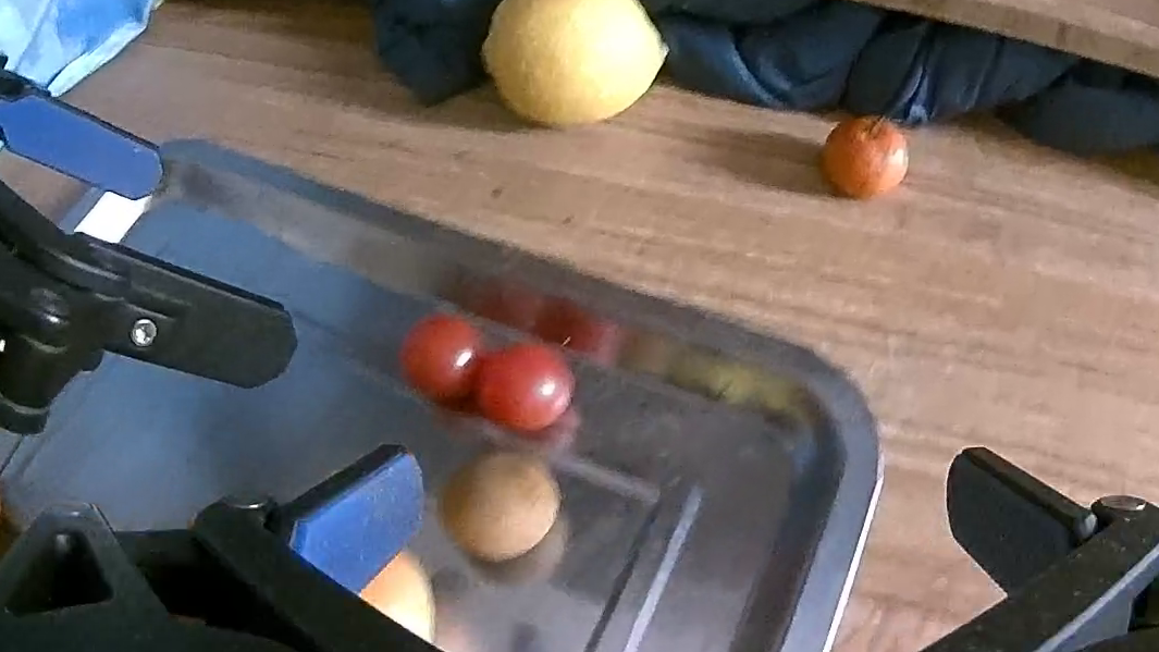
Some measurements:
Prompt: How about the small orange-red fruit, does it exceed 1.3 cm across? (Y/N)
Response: Y

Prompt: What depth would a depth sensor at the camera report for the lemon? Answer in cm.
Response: 27.1 cm

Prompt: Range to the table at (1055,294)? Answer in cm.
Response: 25.8 cm

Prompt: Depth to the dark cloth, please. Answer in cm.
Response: 29.6 cm

